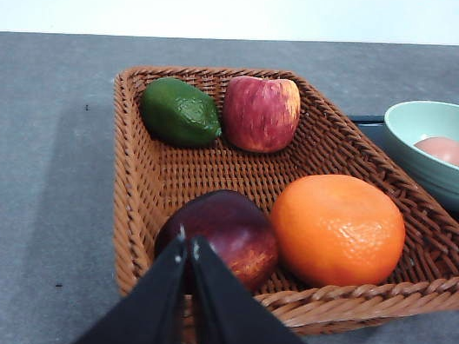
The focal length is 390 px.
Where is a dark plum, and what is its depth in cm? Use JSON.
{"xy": [221, 235], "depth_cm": 20.2}
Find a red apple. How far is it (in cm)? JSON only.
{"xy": [262, 113], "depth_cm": 33.8}
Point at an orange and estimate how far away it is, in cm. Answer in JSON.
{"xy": [337, 228], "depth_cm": 21.6}
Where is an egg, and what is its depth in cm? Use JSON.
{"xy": [442, 148], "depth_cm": 38.8}
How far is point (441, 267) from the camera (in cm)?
22.1
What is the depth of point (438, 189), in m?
0.314
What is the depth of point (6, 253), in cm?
26.8
